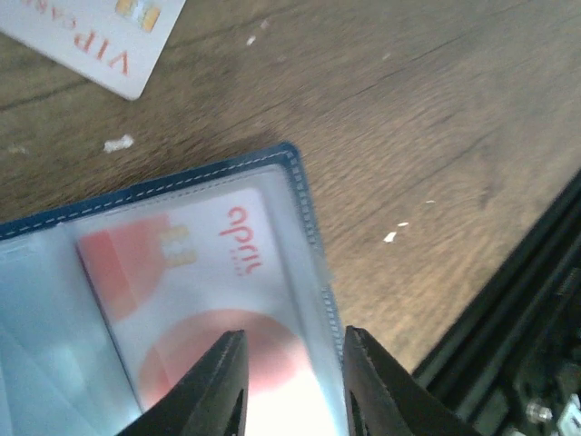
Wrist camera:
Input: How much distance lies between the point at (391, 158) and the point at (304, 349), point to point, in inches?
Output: 4.0 in.
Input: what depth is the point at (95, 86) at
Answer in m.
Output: 0.105 m.
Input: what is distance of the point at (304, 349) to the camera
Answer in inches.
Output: 4.5 in.
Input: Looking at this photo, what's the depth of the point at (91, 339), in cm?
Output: 9.8 cm.
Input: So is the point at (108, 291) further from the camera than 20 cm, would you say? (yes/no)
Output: No.
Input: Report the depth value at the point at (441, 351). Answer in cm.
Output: 19.4 cm.
